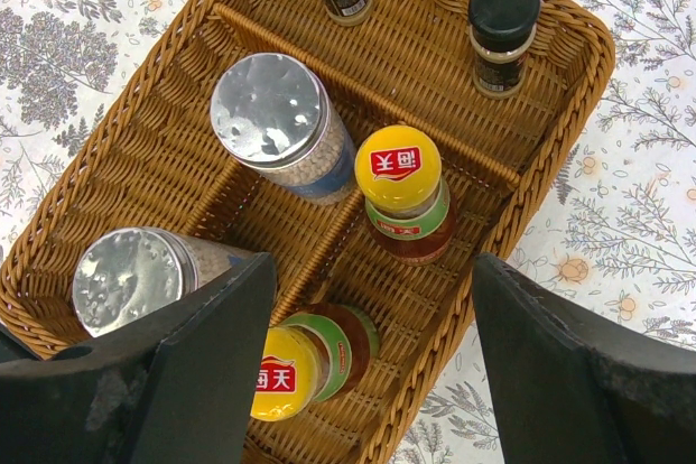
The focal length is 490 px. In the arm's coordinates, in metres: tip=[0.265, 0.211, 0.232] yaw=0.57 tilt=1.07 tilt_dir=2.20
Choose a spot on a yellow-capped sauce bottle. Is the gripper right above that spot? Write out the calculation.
Yellow-capped sauce bottle: pixel (400, 189)
Going straight down, the gripper lands at: (408, 279)
Offset right in the picture ≈ 0.008 m
Offset up in the picture ≈ 0.028 m
Picture right, in the arm's axes = (cos(yaw), sin(yaw)) = (cos(0.57), sin(0.57)) = (0.842, 0.540)
Picture up, in the arm's axes = (-sin(yaw), cos(yaw)) = (-0.540, 0.842)
Move = offset right · picture right + offset up · picture up = 0.008 · (0.842, 0.540) + 0.028 · (-0.540, 0.842) = (-0.008, 0.028) m
Goal = tip + move = (0.265, 0.211) + (-0.008, 0.028) = (0.257, 0.239) m
Length of the move = √((-0.008)² + 0.028²) = 0.029 m
Lined up (within 0.02 m)? 0.029 ≥ 0.02, so no
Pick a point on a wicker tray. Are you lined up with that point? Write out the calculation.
Wicker tray: pixel (566, 73)
Going straight down, the gripper lands at: (408, 279)
Offset right in the picture ≈ 0.125 m
Offset up in the picture ≈ 0.154 m
Picture right, in the arm's axes = (cos(yaw), sin(yaw)) = (cos(0.57), sin(0.57)) = (0.842, 0.540)
Picture up, in the arm's axes = (-sin(yaw), cos(yaw)) = (-0.540, 0.842)
Move = offset right · picture right + offset up · picture up = 0.125 · (0.842, 0.540) + 0.154 · (-0.540, 0.842) = (0.022, 0.197) m
Goal = tip + move = (0.265, 0.211) + (0.022, 0.197) = (0.287, 0.408) m
Length of the move = √(0.022² + 0.197²) = 0.198 m
Lined up (within 0.02 m)? 0.198 ≥ 0.02, so no
